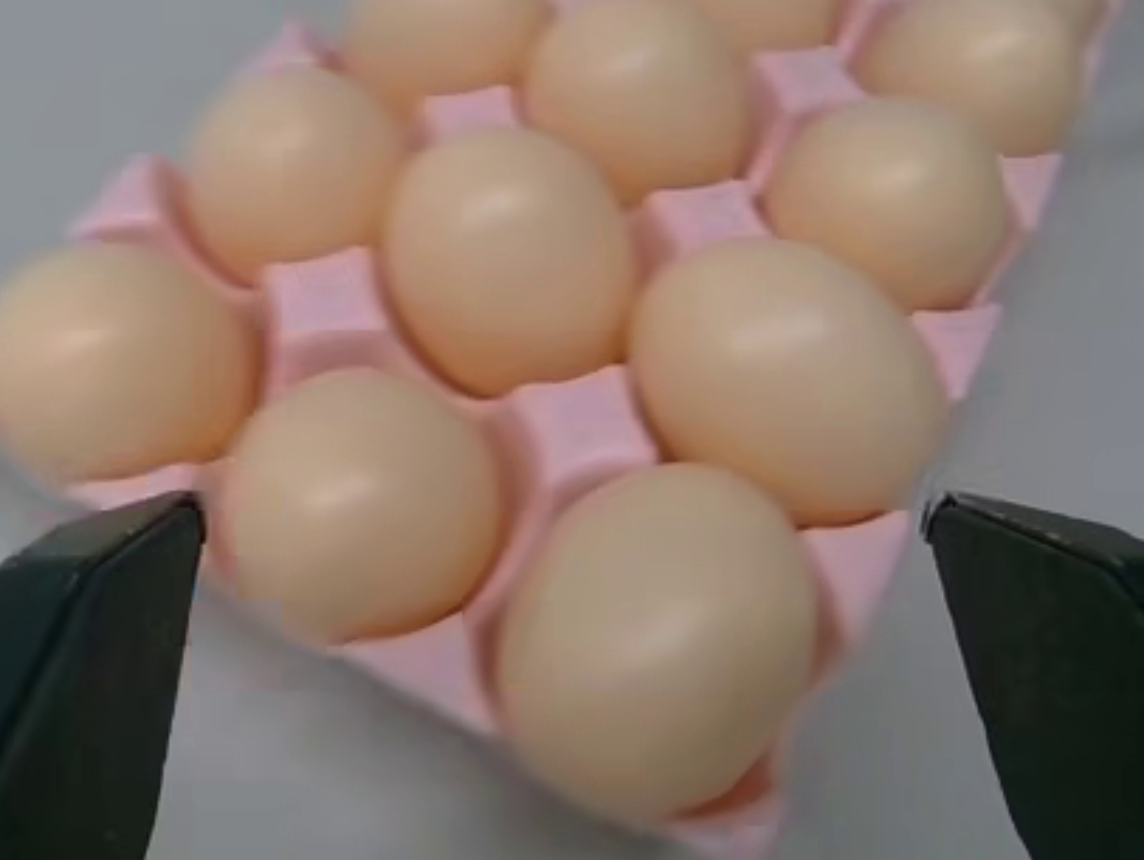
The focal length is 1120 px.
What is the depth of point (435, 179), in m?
0.163
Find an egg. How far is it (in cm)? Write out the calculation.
Position in the image: (660, 633)
Endpoints: (560, 790), (757, 494)
Apparent size = sqrt((757 - 560)^2 + (790 - 494)^2) = 356 px
Actual size ≈ 4.4 cm
Depth = focal length * actual size / apparent size = 1120 * 4.4 / 356 = 13.8 cm
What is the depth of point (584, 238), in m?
0.167
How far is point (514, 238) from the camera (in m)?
0.161
